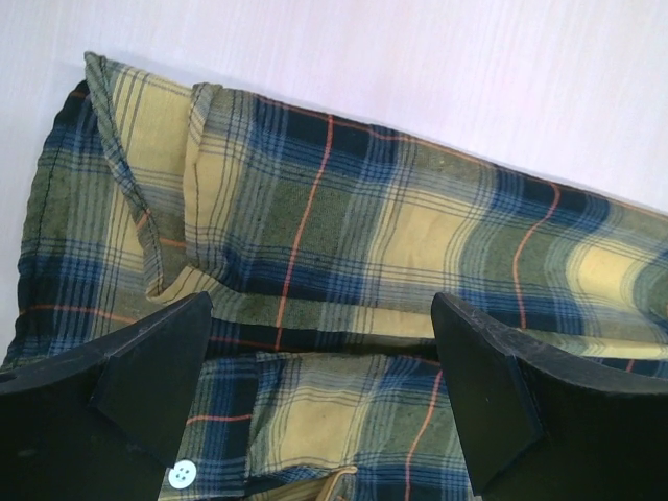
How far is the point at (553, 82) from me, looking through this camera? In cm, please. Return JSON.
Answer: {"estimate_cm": 24.1}
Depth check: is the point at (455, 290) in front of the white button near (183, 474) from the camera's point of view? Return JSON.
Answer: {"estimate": false}
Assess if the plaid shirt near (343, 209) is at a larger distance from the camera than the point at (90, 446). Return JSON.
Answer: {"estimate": true}
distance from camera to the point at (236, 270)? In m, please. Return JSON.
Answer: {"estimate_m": 0.206}
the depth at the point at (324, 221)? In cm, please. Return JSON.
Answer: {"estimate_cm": 20.8}
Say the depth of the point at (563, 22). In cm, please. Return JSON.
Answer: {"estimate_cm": 23.5}
